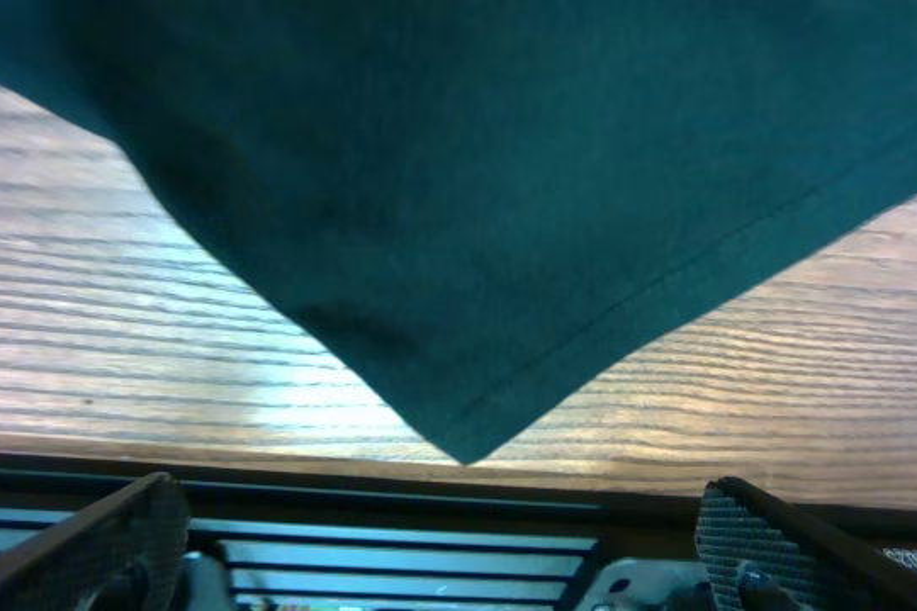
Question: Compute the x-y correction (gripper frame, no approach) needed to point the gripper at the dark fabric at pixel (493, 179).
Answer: 1.2 cm to the right, 4.4 cm up

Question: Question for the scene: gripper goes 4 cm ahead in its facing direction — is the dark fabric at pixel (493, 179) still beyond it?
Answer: yes

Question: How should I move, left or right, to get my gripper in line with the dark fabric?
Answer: right

